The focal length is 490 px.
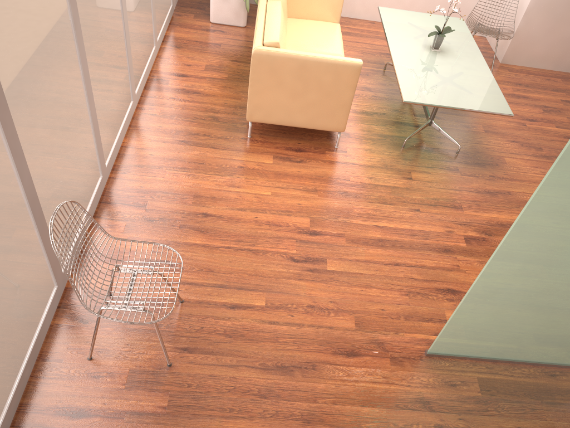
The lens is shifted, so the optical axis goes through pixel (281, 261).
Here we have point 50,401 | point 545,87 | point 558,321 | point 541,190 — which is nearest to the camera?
point 541,190

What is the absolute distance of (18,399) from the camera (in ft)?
8.24

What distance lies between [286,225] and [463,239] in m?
1.38

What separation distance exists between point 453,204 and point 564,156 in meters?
2.17

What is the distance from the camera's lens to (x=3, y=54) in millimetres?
2050

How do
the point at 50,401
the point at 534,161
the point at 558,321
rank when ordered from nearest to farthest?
the point at 50,401, the point at 558,321, the point at 534,161

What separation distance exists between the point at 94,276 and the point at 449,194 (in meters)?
2.88

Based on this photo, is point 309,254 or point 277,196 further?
point 277,196

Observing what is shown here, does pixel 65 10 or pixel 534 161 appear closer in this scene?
pixel 65 10

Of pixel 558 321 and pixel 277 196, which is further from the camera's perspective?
pixel 277 196

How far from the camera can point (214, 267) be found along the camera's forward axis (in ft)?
10.9

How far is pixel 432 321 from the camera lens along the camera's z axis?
324cm

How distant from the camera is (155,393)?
268 centimetres

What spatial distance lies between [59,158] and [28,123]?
1.39ft

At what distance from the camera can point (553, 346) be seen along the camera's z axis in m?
2.96

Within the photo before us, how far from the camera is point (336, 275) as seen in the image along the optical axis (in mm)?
3399

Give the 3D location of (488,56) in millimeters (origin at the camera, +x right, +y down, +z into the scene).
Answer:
(2550, -2523, 6047)

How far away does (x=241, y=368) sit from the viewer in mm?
2843

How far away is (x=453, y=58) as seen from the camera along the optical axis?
4.59 metres

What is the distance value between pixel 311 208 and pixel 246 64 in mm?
2225

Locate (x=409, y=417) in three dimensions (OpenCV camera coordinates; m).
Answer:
(0.72, 0.88, 2.77)

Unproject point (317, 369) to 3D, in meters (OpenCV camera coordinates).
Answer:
(0.21, 0.63, 2.90)

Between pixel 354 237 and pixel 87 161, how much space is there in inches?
76.1
